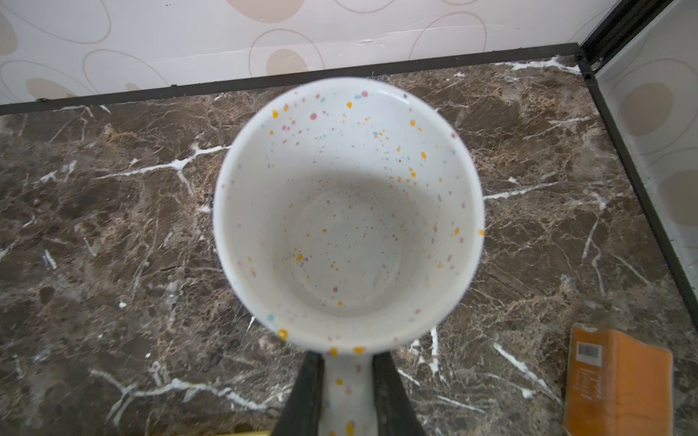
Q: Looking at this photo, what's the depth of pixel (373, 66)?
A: About 33.0 cm.
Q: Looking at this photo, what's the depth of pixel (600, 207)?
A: About 25.2 cm.
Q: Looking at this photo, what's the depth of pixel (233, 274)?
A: About 7.2 cm.
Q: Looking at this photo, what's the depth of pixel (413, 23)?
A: About 30.4 cm.
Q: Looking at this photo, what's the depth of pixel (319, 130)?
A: About 10.3 cm.
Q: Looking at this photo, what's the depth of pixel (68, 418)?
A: About 22.0 cm.
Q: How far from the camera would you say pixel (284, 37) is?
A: About 31.0 cm.
